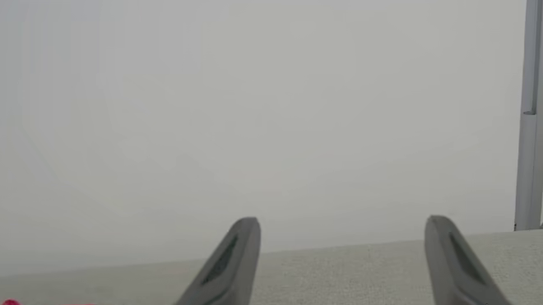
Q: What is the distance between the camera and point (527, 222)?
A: 25.4 inches.
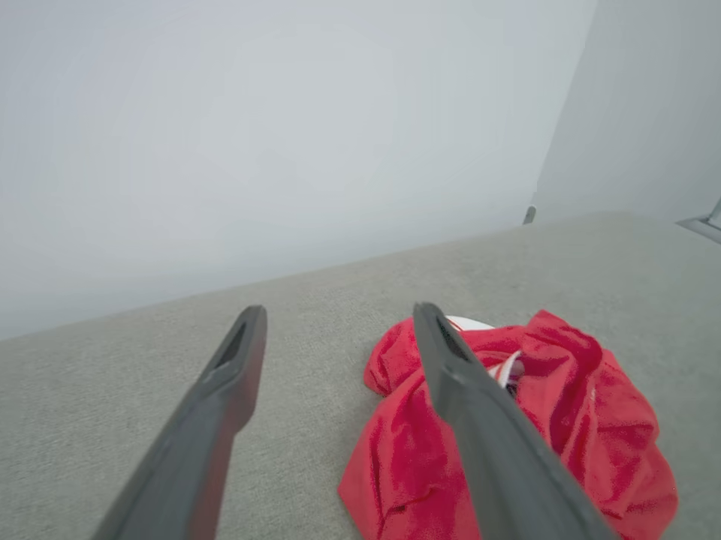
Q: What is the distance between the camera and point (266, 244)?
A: 20.9 inches.
